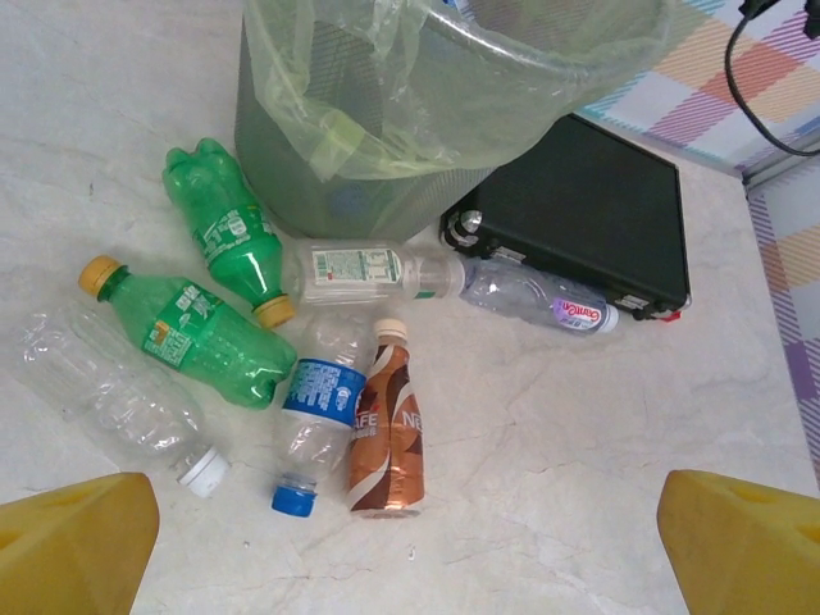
Which way the brown bottle located at column 386, row 449 moves to reach the yellow-capped green bottle located at column 172, row 319, left or right in the image: left.
Horizontal side of the fingertips where the white cap located at column 203, row 477 appears: left
For the blue cap located at column 295, row 502 to line up with the gripper, a person would need to move it in this view to the right.
Along the image's vertical axis, the blue cap located at column 295, row 502 is displaced from the yellow-capped green bottle located at column 172, row 319 in this direction: down.
